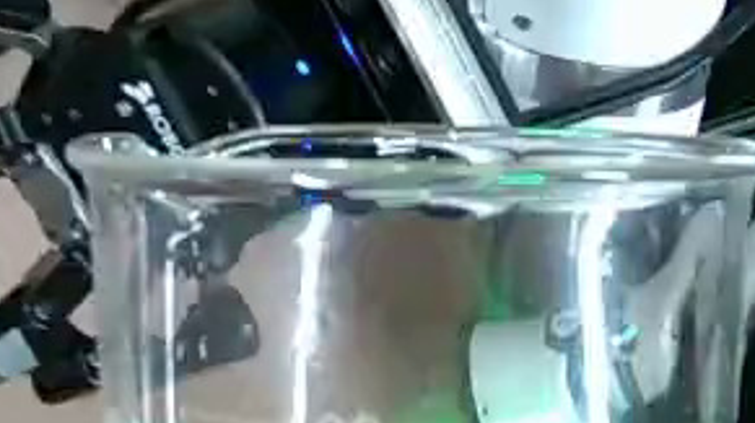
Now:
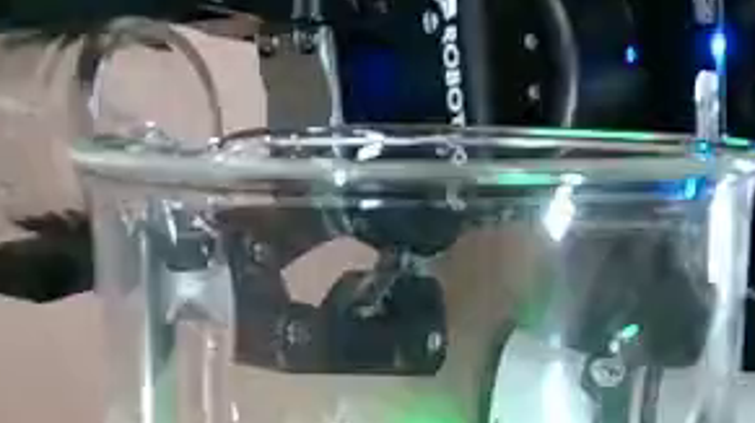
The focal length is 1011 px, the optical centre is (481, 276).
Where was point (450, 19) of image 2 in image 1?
[148, 100]
